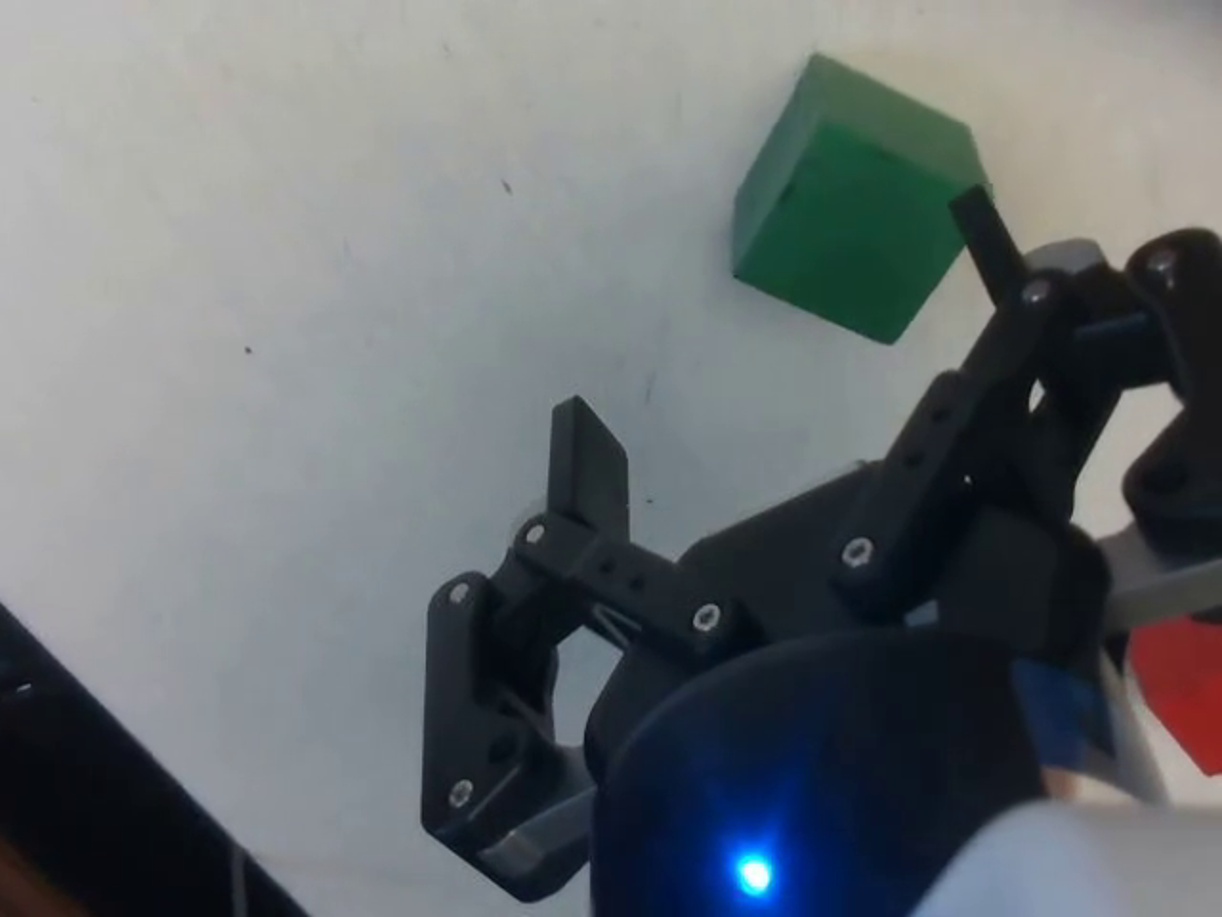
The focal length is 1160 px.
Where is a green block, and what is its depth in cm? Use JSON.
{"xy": [846, 234], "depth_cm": 29.8}
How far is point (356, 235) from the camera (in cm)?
36.8
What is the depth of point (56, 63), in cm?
34.2
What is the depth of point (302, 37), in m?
0.33
